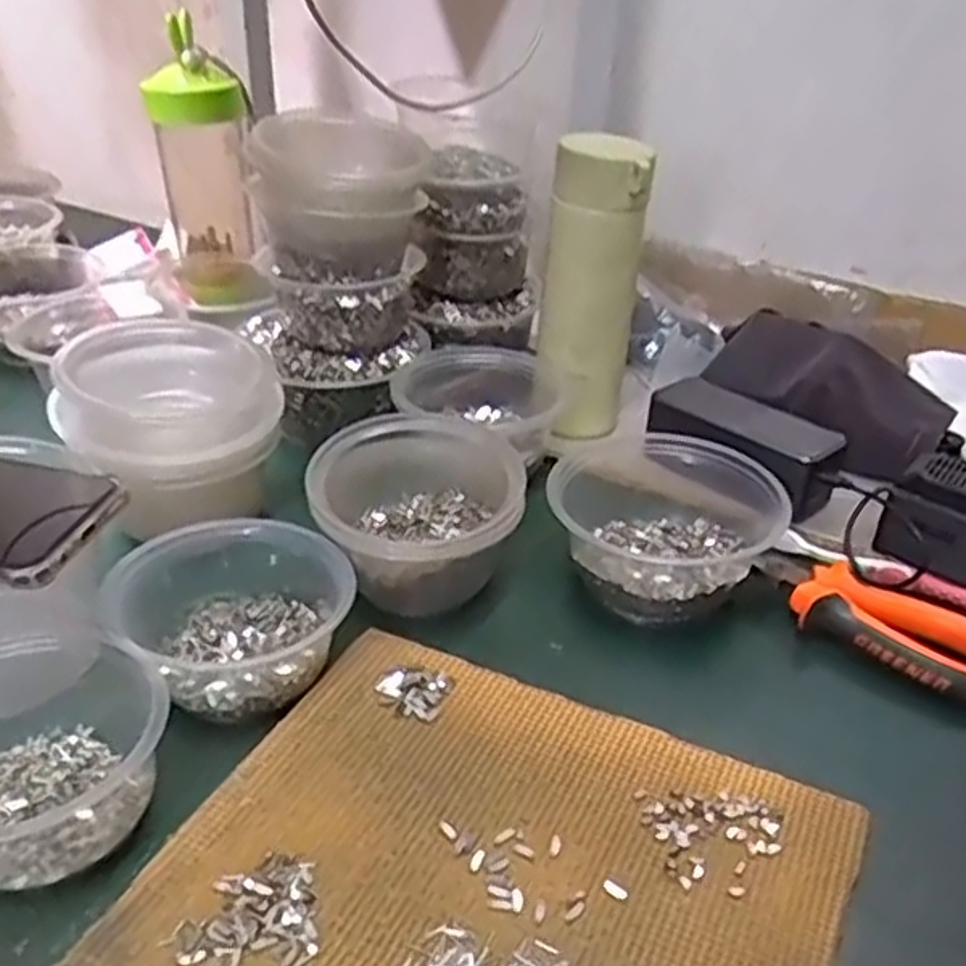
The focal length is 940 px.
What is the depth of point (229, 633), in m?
0.45
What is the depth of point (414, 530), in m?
0.50
